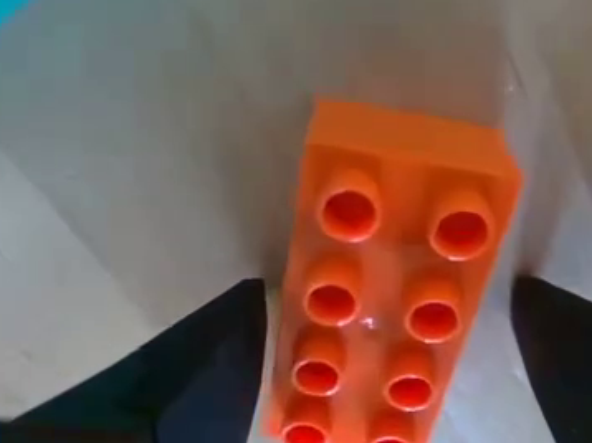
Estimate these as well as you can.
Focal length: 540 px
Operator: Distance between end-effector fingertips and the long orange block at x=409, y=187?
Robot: 4 centimetres
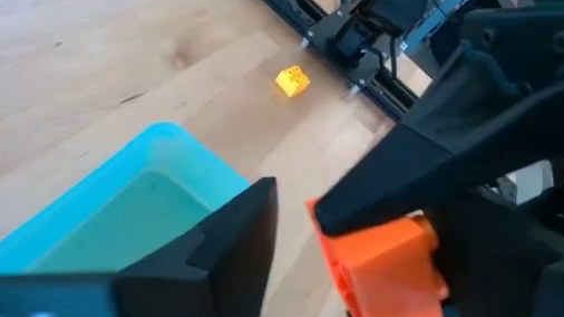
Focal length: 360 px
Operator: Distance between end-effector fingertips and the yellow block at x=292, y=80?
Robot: 40 centimetres
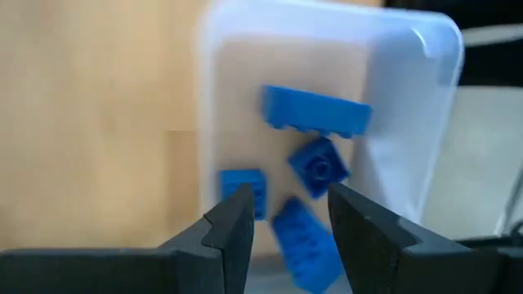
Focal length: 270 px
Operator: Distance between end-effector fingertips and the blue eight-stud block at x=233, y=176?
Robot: 8 centimetres
